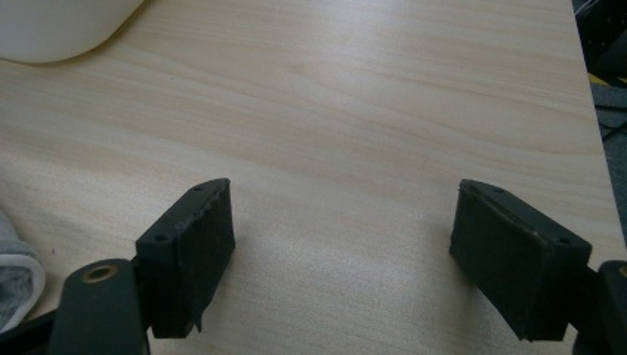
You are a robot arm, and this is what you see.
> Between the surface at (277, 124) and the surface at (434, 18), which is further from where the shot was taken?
The surface at (434, 18) sits farther back.
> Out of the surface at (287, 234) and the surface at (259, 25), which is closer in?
the surface at (287, 234)
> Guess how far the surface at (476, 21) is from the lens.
16.3 centimeters, roughly.
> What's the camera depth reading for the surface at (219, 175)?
That's 11.6 centimeters.
